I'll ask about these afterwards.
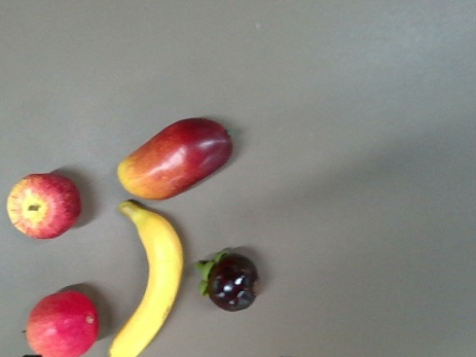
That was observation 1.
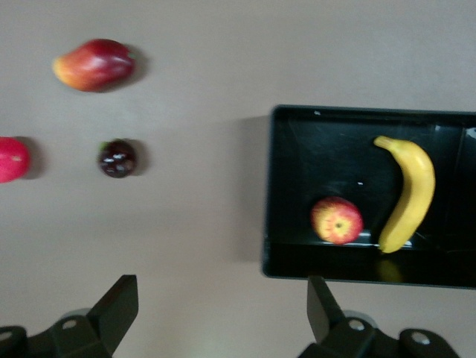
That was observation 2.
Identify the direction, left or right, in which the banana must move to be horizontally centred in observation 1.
Right
